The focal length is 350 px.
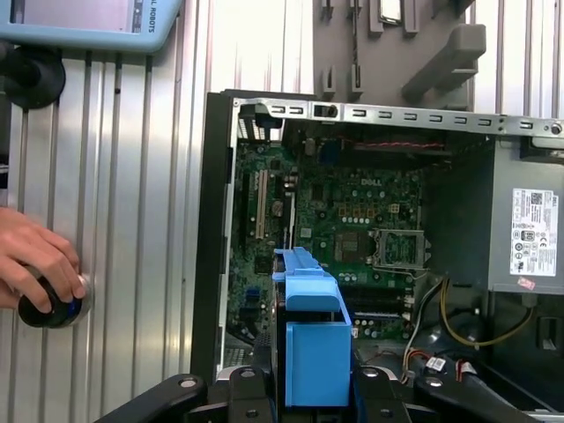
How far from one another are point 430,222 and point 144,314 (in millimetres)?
386

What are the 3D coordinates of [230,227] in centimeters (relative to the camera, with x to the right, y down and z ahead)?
(-4.2, 1.0, 29.4)

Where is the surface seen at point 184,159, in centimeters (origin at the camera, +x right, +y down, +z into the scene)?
(-12.7, -7.5, 46.5)

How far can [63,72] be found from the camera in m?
0.460

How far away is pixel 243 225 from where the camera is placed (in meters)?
0.443

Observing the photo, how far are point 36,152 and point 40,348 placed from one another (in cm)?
25.8

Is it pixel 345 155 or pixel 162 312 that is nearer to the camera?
pixel 345 155

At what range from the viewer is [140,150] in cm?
46.4

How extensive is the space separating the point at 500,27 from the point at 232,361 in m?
0.566

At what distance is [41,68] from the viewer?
0.450 m

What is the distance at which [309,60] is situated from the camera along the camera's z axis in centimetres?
47.1

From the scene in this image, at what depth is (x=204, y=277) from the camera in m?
0.288

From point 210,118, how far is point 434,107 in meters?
0.326

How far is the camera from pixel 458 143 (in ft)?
1.063

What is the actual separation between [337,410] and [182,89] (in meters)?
0.448

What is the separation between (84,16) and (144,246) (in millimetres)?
302

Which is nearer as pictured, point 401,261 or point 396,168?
point 396,168

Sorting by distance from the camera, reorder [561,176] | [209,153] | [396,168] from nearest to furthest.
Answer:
[209,153] → [561,176] → [396,168]

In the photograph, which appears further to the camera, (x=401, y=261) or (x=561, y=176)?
(x=401, y=261)

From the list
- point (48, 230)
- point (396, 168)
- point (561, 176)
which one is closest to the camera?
point (561, 176)

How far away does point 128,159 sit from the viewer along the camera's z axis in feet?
1.519

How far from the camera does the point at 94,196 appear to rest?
46.1 centimetres

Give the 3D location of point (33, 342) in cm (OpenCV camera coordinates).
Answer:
(-32.3, 16.7, 45.4)
